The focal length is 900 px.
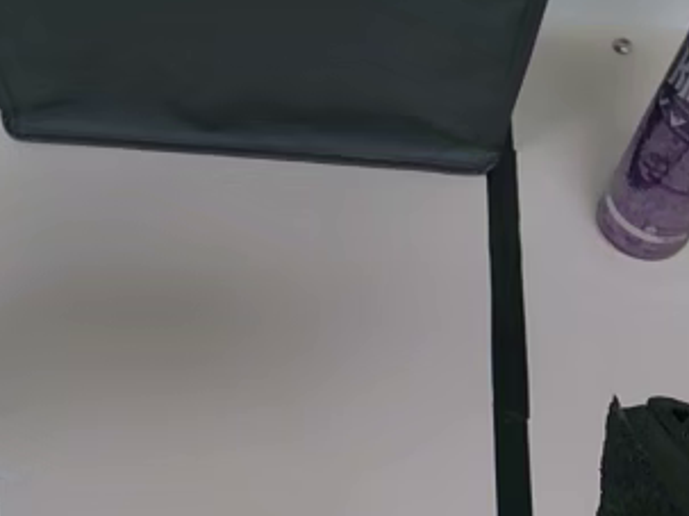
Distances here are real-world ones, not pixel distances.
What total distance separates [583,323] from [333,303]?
0.141 m

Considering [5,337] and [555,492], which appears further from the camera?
[5,337]

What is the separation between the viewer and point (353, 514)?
1.420 feet

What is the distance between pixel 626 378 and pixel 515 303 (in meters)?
0.074

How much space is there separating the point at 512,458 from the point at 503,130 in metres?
0.191

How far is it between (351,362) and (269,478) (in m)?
0.078

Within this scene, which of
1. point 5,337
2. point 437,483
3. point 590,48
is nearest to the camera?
point 437,483

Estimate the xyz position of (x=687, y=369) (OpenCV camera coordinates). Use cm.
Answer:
(19.1, 6.2, 48.7)

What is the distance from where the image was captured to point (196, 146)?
0.542 metres

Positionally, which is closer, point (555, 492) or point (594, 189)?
point (555, 492)

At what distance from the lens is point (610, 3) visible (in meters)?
0.616

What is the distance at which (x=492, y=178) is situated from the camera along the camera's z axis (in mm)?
549

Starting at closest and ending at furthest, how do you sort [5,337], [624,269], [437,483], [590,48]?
1. [437,483]
2. [5,337]
3. [624,269]
4. [590,48]

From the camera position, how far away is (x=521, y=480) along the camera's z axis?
447mm

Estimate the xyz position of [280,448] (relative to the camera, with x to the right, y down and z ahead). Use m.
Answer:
(-0.032, 0.098, 0.450)

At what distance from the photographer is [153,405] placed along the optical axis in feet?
1.506

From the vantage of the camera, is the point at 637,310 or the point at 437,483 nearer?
the point at 437,483

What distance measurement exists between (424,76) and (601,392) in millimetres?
196

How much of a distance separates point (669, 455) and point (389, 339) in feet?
1.285

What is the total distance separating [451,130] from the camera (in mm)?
528

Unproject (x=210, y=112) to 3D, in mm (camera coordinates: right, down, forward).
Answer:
(-76, -82, 528)

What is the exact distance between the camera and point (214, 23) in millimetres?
475

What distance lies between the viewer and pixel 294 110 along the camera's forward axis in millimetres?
522
